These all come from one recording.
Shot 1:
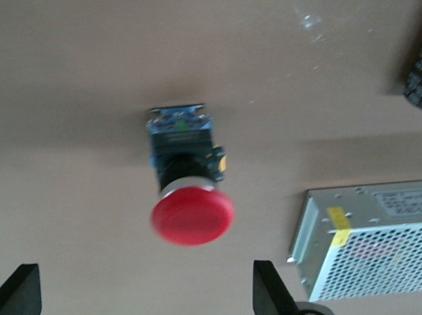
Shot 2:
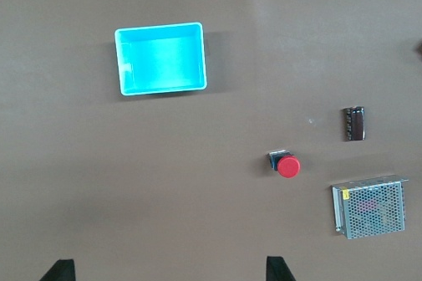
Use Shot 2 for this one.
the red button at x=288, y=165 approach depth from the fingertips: 0.387 m
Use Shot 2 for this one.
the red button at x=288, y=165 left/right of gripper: right
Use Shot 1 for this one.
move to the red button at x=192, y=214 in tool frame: right: 0.020 m, up: 0.026 m, forward: 0.002 m
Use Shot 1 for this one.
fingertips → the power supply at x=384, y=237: 0.181 m
